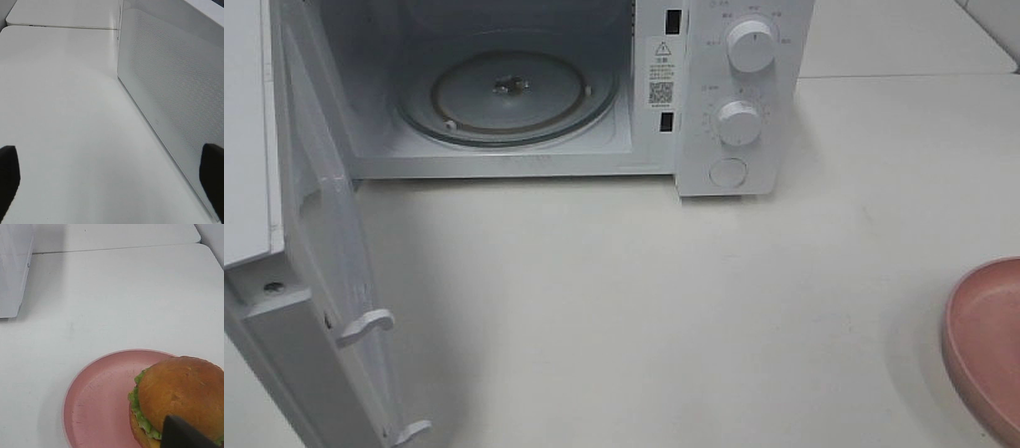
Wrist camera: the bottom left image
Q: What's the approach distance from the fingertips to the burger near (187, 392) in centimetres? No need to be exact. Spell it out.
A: fourteen centimetres
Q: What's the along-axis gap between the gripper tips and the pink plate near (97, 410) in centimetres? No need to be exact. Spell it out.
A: twenty-three centimetres
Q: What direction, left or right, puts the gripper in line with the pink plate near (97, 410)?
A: right
